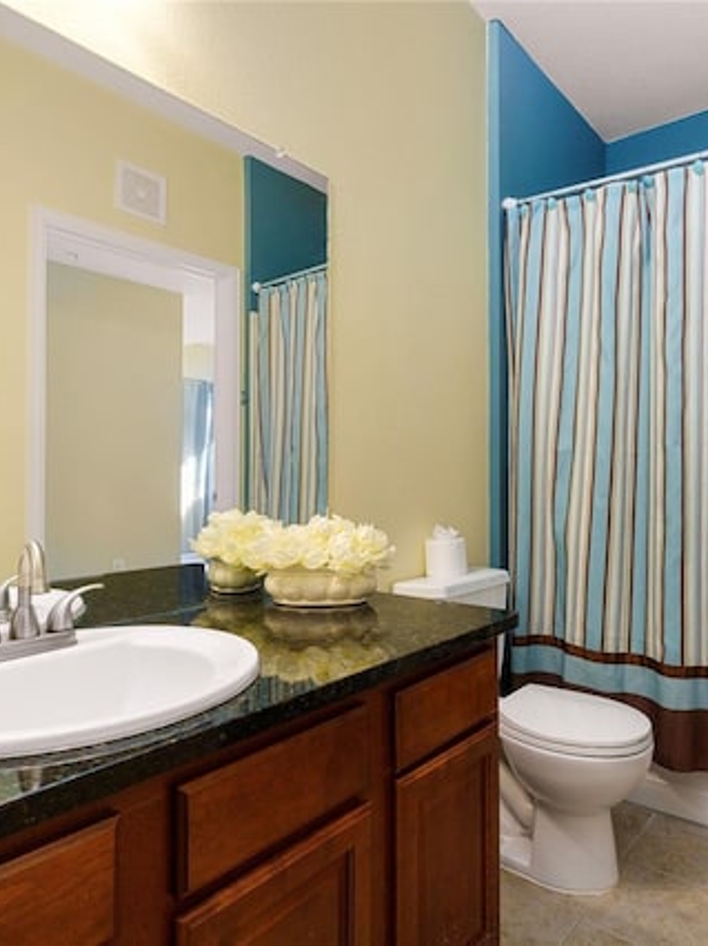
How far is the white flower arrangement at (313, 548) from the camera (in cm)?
129.7
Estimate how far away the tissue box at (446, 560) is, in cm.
198.9
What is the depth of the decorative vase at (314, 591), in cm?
129.4
